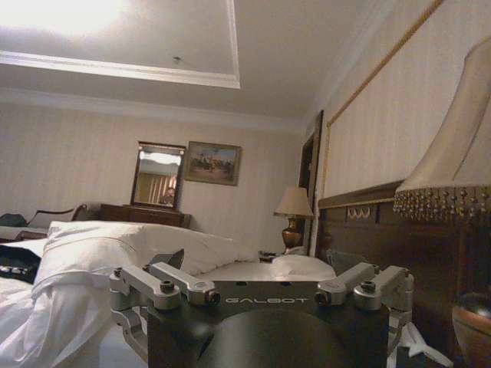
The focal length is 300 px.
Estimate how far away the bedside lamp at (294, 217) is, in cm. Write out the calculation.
Actual size ≈ 53.8 cm
Opposite edges: (286, 188), (300, 239)
Apparent size = √((300 − 286)² + (239 − 188)²) = 53 px
Depth = focal length × actual size / apparent size = 300 × 53.8 / 53 = 304.5 cm
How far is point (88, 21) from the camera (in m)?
2.77
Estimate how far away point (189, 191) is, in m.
4.42
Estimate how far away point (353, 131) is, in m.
2.17
